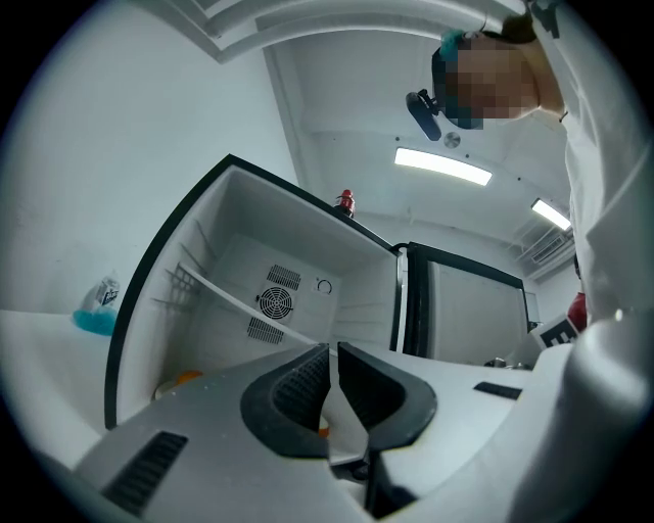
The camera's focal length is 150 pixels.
The point at <291, 298> is at a depth of 15.3in.
Of the two, the point at <348, 165> and the point at <264, 268>, the one nearest the camera is the point at <264, 268>.
Measured from the camera, the point at <398, 181> is 82.2in away.
A string stretched from the point at <398, 181> to the point at <348, 165> would measure 31.0in.
The real-world distance between the point at <291, 298> and the point at <314, 262> is approximately 4.6in.
Measured point to point, the point at <264, 268> and the point at <395, 272> are 12.5in apart.
